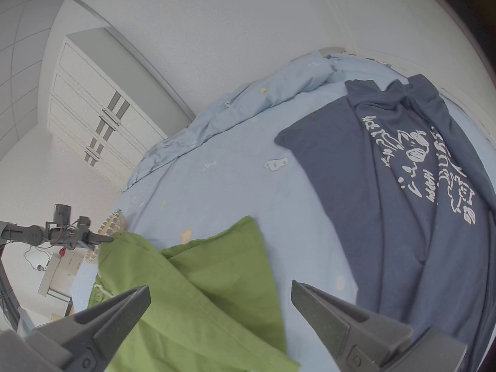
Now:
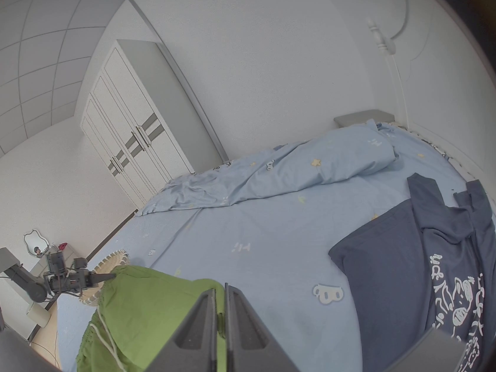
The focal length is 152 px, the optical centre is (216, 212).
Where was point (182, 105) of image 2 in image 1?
[142, 78]
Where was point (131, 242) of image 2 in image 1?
[123, 209]
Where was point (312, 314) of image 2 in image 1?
[266, 179]
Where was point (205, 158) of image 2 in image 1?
[176, 122]
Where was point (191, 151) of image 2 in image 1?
[160, 118]
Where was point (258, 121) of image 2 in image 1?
[219, 76]
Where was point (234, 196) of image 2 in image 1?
[201, 137]
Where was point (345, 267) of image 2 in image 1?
[287, 143]
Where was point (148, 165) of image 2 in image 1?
[122, 144]
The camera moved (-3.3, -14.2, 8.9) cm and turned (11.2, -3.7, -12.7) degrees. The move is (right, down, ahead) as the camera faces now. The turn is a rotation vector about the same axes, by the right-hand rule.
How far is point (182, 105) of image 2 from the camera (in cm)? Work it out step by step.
In image 1: (142, 78)
Lens distortion: too large to triangulate
Depth ≈ 130.1 cm
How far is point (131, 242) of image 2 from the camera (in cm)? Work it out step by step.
In image 1: (123, 209)
Lens distortion: too large to triangulate
Depth ≈ 80.1 cm
